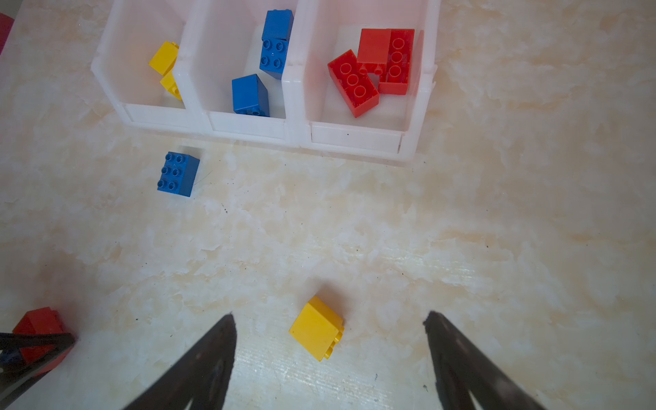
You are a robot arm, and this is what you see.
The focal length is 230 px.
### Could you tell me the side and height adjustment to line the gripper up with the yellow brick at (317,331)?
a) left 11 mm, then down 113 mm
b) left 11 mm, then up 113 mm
a

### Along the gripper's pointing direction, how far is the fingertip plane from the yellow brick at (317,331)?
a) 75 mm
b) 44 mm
a

